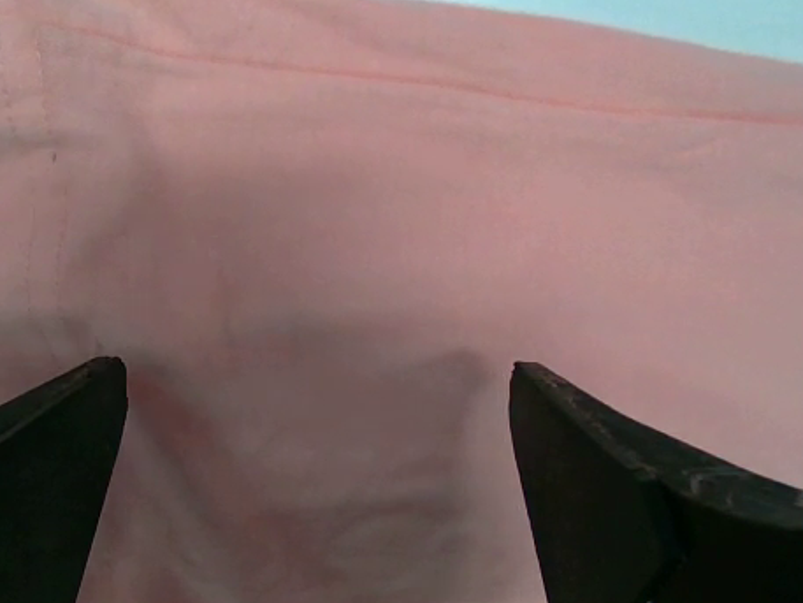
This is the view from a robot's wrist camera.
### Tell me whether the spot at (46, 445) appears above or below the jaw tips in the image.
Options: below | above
below

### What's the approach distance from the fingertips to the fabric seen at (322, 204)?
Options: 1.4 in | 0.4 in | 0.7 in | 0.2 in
1.4 in

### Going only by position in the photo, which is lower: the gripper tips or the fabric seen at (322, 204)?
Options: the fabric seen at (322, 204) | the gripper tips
the gripper tips

